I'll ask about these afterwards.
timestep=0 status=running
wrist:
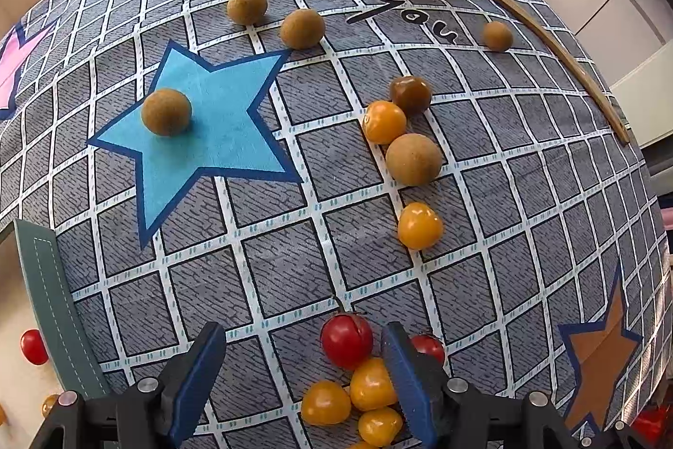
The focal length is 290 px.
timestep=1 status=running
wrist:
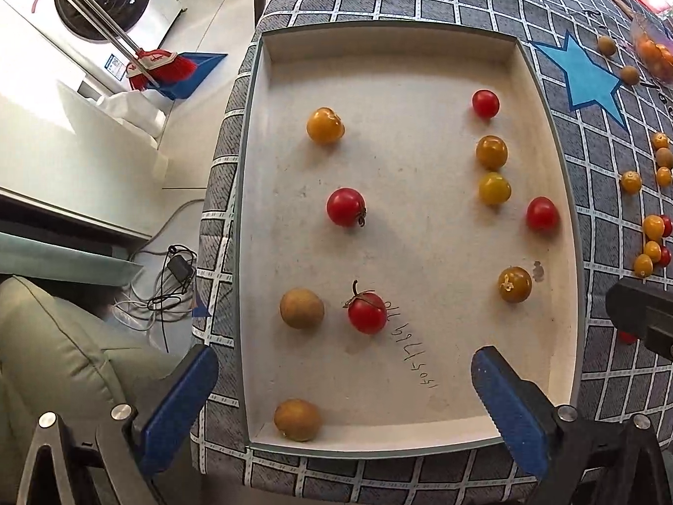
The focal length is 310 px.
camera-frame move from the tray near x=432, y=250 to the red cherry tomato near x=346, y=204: 5.5cm to the left, 2.7cm up and 1.3cm back
